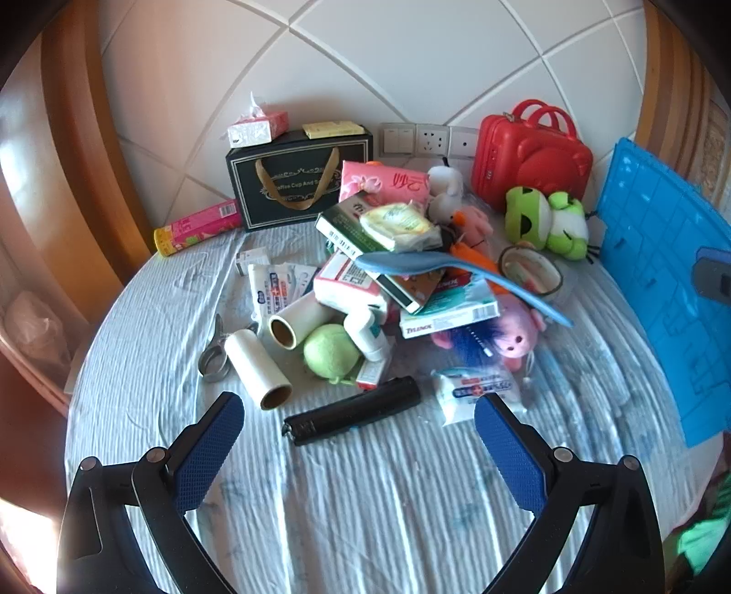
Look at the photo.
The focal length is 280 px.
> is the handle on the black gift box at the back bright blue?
No, it's gold/tan.
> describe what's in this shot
A wrist-camera view of a two-jaw gripper over a cloth-covered surface piled with boxes, soft toys, cardboard tubes and packets, with a black gift box and a red case at the back by the wall.
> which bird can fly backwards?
Hummingbird
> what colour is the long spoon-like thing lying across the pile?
It's blue.
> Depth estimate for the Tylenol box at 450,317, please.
28.5 cm
